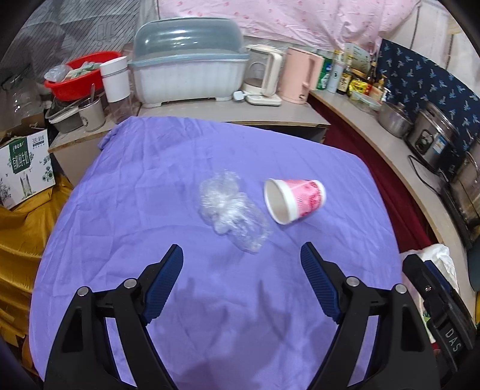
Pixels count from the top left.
How do I get the pink kettle near [301, 75] to the location of the pink-and-white paper cup near [295, 200]? Answer in camera directions: left/right, up/down, forward/back.
Options: 167 millimeters right, then 487 millimeters up, then 344 millimeters back | 167 millimeters left, then 487 millimeters up, then 344 millimeters back | 167 millimeters right, then 487 millimeters down, then 344 millimeters back | 167 millimeters left, then 487 millimeters down, then 344 millimeters back
167 millimeters left, then 487 millimeters down, then 344 millimeters back
Keeping the dish-rack box near [187, 61] where it is, which way must the pink kettle be moved to reach it, right or left?
Options: right | left
left
Against the dish-rack box near [187, 61], is the pink-and-white paper cup nearer to or farther from the camera? Reply closer or farther.
Options: farther | closer
closer
To reach the dish-rack box near [187, 61] in this image, which way should the pink-and-white paper cup go vertically?
Options: up | down
up
